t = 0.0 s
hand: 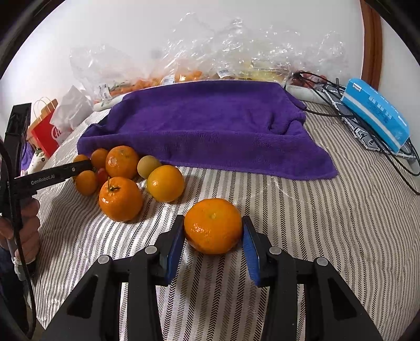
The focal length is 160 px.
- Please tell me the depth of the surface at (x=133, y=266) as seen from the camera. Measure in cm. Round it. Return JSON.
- {"result_cm": 6}
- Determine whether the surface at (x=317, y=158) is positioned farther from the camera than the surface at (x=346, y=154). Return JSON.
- {"result": false}
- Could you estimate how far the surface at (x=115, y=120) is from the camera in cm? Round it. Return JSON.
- {"result_cm": 26}
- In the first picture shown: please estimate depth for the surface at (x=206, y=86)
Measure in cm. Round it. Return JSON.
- {"result_cm": 30}
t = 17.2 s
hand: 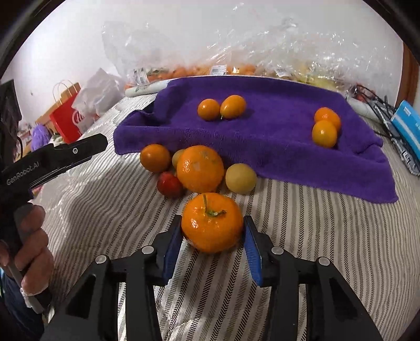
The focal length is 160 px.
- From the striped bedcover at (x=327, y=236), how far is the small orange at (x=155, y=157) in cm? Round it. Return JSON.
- {"result_cm": 18}
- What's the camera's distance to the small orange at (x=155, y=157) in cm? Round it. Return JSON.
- {"result_cm": 16}
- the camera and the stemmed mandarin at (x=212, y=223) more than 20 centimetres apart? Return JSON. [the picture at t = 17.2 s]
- {"result": false}
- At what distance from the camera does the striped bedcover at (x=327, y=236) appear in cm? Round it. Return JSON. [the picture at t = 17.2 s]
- {"result_cm": 10}
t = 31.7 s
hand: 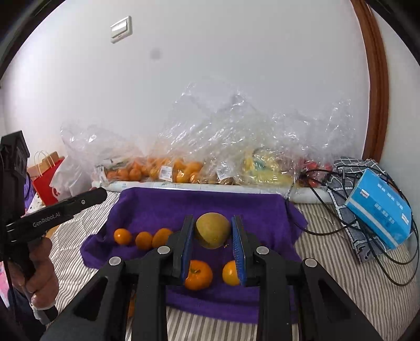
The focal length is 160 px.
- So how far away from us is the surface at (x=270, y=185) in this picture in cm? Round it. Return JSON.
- {"result_cm": 31}
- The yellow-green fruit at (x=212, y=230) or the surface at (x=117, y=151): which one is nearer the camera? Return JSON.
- {"result": "yellow-green fruit at (x=212, y=230)"}
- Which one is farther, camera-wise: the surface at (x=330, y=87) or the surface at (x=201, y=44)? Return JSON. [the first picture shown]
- {"result": "surface at (x=201, y=44)"}
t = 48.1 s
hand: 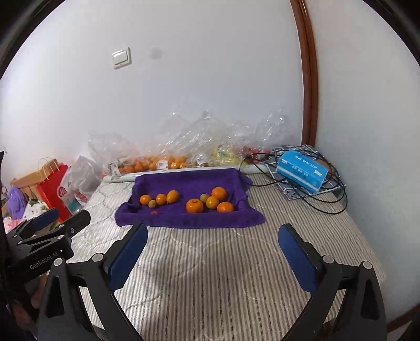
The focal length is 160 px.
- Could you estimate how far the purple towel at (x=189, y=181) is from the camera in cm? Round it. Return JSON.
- {"result_cm": 54}
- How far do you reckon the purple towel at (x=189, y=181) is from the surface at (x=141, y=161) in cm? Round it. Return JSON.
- {"result_cm": 28}
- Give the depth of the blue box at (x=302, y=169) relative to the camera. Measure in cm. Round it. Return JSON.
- {"result_cm": 42}
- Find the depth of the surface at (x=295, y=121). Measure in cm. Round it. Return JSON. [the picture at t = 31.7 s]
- {"result_cm": 29}
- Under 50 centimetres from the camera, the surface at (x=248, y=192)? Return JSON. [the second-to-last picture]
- {"result": true}
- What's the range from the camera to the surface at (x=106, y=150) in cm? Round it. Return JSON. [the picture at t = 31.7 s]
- {"result_cm": 38}
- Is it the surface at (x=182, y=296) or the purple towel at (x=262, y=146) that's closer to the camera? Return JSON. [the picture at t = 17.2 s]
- {"result": "surface at (x=182, y=296)"}
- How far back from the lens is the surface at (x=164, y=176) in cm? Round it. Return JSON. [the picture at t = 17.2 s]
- {"result_cm": 14}
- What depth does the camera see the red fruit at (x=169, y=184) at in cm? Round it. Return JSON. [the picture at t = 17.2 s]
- {"result_cm": 14}
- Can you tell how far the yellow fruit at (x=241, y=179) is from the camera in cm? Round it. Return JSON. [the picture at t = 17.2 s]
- {"result_cm": 13}
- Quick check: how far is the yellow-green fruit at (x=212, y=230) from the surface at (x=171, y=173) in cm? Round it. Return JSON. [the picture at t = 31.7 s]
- {"result_cm": 32}
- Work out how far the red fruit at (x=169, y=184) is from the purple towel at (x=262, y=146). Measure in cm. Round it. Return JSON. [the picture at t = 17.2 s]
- {"result_cm": 9}
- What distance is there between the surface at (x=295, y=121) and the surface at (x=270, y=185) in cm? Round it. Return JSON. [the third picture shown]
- {"result_cm": 15}
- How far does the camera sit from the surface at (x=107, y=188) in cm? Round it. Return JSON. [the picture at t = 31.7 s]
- {"result_cm": 42}
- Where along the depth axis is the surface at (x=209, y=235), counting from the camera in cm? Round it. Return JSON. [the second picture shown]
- {"result_cm": 9}
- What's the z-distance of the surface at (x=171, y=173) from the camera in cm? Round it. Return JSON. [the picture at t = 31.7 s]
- {"result_cm": 40}
